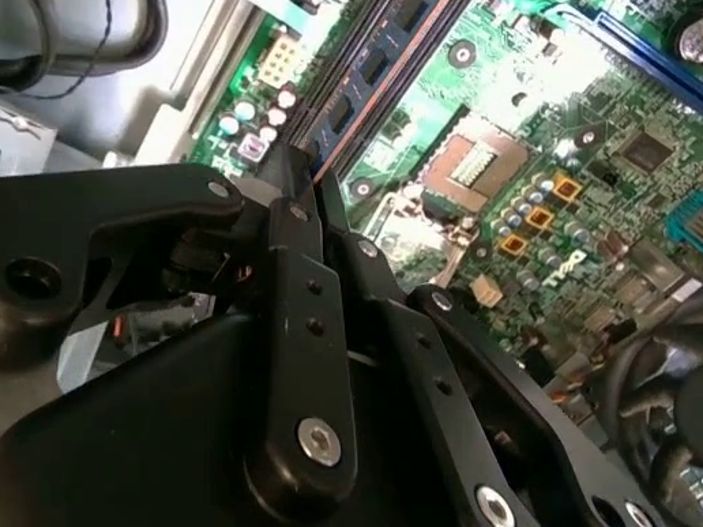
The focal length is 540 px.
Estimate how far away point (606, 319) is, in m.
0.297
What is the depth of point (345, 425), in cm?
6.6
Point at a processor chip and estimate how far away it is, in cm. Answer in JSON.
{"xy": [643, 151], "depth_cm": 24.9}
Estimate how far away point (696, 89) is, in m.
0.226
